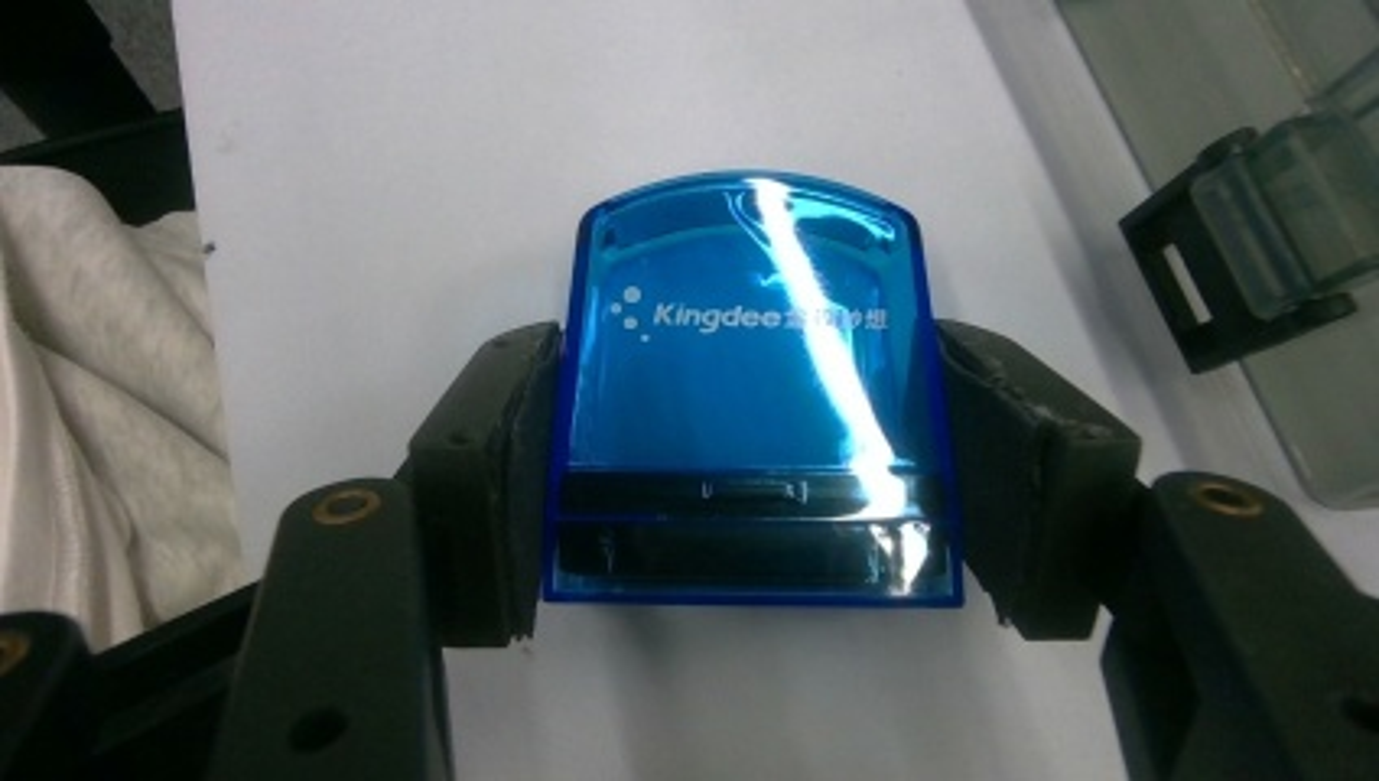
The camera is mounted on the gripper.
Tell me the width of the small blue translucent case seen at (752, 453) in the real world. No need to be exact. 5 cm.
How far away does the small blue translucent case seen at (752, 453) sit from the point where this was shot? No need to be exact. 8 cm.
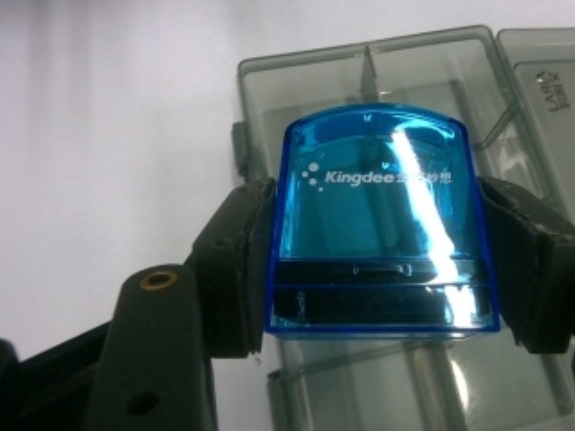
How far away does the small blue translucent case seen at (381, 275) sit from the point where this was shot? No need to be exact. 9 cm.
